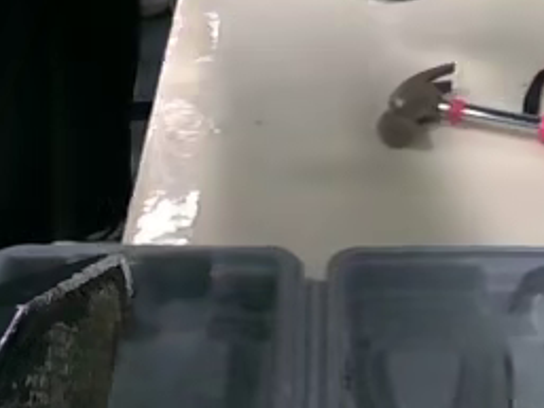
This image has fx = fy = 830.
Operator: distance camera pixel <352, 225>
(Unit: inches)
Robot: 14.4 inches.
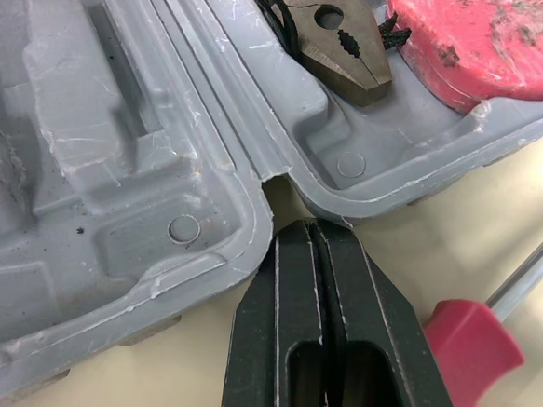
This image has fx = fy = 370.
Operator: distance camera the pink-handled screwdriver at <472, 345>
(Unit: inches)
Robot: 3.2 inches.
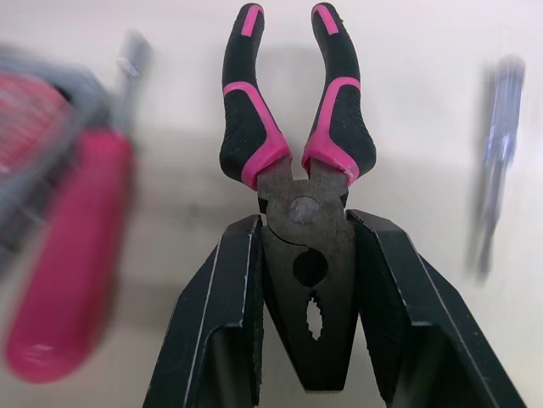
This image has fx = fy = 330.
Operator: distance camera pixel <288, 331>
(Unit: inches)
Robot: 3.0 inches.
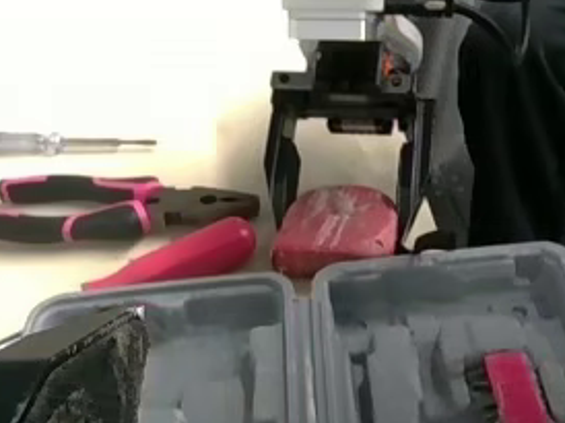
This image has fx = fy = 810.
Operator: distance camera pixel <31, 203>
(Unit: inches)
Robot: 18.6 inches.
